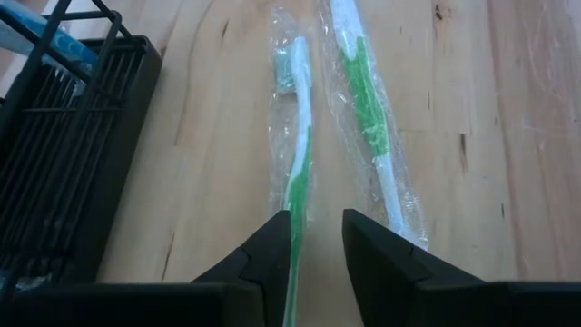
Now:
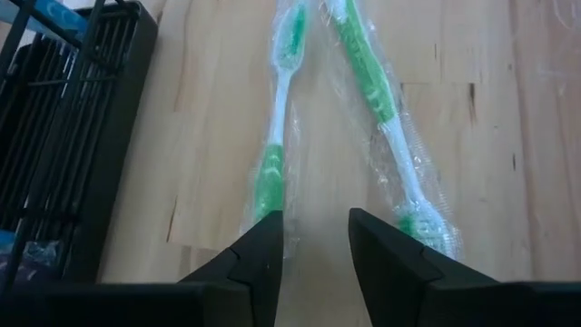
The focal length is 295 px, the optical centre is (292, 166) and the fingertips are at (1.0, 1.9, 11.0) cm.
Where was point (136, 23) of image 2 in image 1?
[143, 57]
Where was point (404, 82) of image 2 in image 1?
[401, 128]
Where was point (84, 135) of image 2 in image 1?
[82, 166]
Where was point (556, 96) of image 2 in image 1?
[538, 150]
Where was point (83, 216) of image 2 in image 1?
[78, 244]
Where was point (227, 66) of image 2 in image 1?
[230, 103]
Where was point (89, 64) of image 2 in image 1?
[94, 95]
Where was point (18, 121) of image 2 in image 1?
[10, 147]
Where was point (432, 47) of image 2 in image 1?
[426, 98]
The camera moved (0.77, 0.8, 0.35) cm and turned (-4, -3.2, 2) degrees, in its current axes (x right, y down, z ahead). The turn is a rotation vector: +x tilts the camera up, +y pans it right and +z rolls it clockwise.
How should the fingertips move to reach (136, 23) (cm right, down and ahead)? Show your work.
Same point in image 1: (143, 57)
Lens distortion: small
With the camera's turn undone = (143, 57) rotated by (4, 3.2, -2) degrees = (155, 41)
Parallax in x = 155 − 136 = 19 px
Pixels from centre = 155 − 292 = -137 px
Depth = (focal length × move right − pixels from centre × move ahead) ÷ parallax = (295 × 0.77 − (-137) × 0.35) ÷ 19 = (227.15 − (-47.95)) ÷ 19 = 275.1 ÷ 19 = 14.5 cm
Right of the camera ≈ -7.8 cm
Down from the camera ≈ -7.1 cm
From the fingertips = (right, down, depth) − fingertips = (-7.8, -7.1, 14.5) − (1.0, 1.9, 11.0) = (-8.8, -9.0, 3.5) cm
Would closing now pinch that exact spot? no
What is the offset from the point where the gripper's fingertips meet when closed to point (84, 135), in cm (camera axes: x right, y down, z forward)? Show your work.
Same point in image 1: (82, 166)
Lens distortion: small
With the camera's turn undone = (82, 166) rotated by (4, 3.2, -2) degrees = (105, 153)
Parallax in x = 105 − 84 = 21 px
Pixels from centre = 105 − 292 = -187 px
Depth = (focal length × move right − pixels from centre × move ahead) ÷ parallax = (295 × 0.77 − (-187) × 0.35) ÷ 21 = (227.15 − (-65.45)) ÷ 21 = 292.6 ÷ 21 = 13.9 cm
Right of the camera = (x − centre x) × depth ÷ focal length = (84 − 292) × 13.9 ÷ 295 = -9.8 cm
Down from the camera = (y − centre y) × depth ÷ focal length = (135 − 166) × 13.9 ÷ 295 = -1.5 cm
From the fingertips = (right, down, depth) − fingertips = (-9.8, -1.5, 13.9) − (1.0, 1.9, 11.0) = (-10.8, -3.4, 2.9) cm
Would closing now pinch that exact spot? no
